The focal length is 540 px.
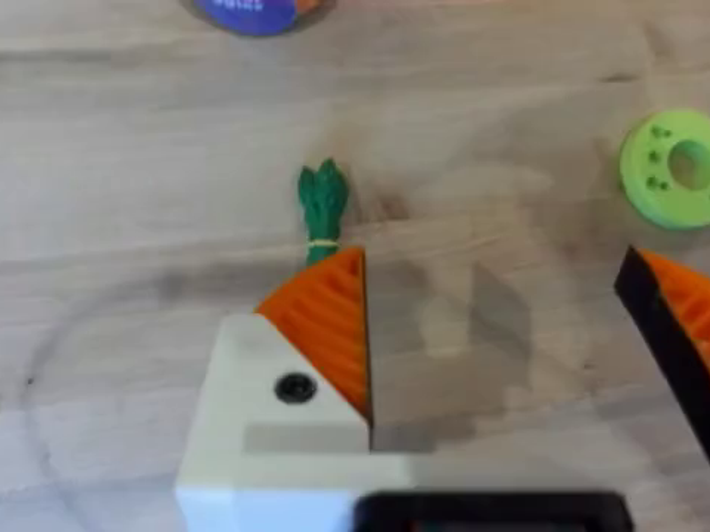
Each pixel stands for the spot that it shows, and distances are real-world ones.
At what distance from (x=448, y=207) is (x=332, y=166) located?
9.0cm

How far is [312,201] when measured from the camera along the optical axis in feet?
1.196

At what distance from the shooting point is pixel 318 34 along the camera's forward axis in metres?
0.404

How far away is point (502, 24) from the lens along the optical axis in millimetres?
430

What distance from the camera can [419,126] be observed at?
0.400m

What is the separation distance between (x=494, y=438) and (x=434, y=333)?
81 mm

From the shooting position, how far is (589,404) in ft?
1.223

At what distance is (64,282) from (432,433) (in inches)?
10.07

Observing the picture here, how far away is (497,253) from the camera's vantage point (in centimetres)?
38.6

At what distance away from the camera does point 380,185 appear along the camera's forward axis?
0.386 metres

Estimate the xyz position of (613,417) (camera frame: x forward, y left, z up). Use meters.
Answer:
(0.373, -0.181, -0.106)

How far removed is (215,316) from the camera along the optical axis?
35.2 cm

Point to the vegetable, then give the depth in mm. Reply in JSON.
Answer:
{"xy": [323, 200], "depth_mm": 362}

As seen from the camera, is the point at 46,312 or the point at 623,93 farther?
the point at 623,93

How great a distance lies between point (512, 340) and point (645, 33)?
290 millimetres

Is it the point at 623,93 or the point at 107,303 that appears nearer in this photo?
the point at 107,303

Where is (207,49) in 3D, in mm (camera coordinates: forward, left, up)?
(389, 105, 155)
